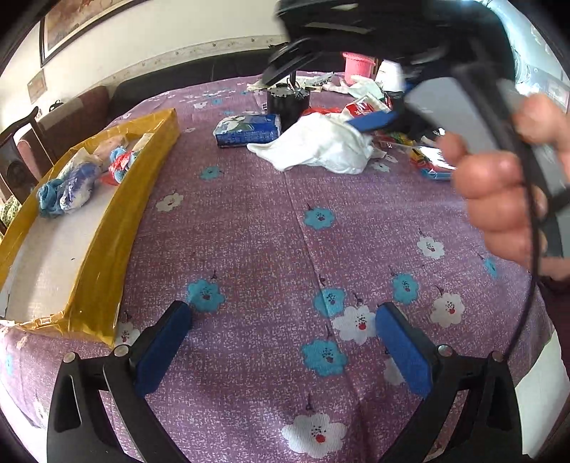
Q: what is distance of point <322, 355> to the camera
Report lengths in cm. Just the number.
A: 9.5
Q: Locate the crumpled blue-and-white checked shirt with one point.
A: Not in this picture
Q: Where in the image do you see the yellow tray, and how far from the camera (in cm)?
A: <106, 228>, 10.1 cm
